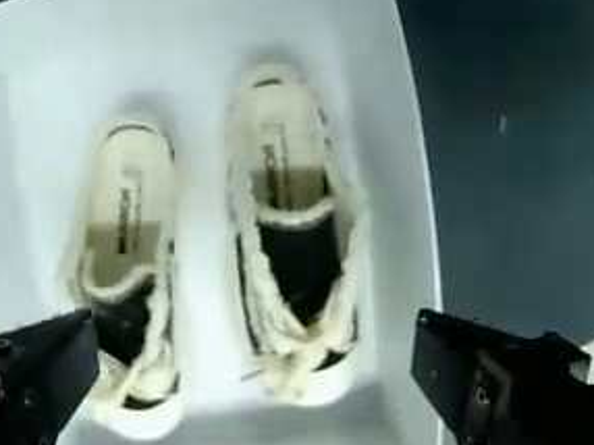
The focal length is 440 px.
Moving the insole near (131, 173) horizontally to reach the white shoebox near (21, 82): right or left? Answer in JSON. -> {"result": "left"}
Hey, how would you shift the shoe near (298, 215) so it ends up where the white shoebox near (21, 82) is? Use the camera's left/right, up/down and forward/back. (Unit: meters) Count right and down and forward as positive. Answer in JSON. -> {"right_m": -0.232, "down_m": -0.105, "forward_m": 0.070}
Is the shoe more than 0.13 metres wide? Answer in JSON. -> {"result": false}
